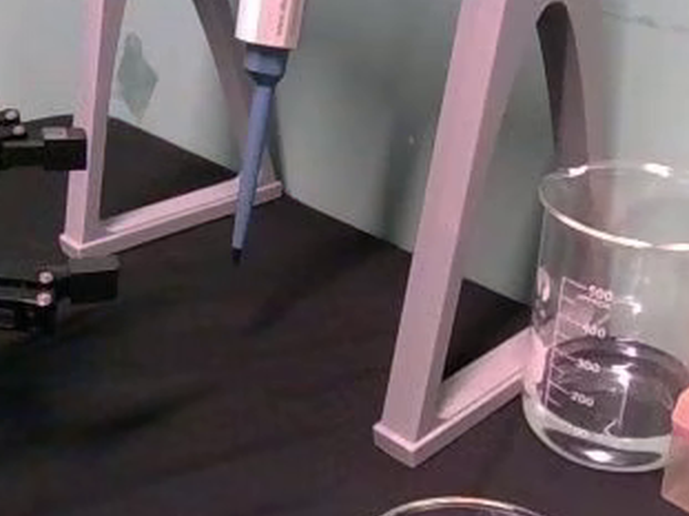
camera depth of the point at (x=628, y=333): 350 mm
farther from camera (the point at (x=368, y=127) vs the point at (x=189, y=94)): the point at (x=189, y=94)
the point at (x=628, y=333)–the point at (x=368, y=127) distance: 274 mm
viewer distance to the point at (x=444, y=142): 351 mm
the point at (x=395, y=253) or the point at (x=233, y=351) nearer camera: the point at (x=233, y=351)
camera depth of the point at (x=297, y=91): 622 mm
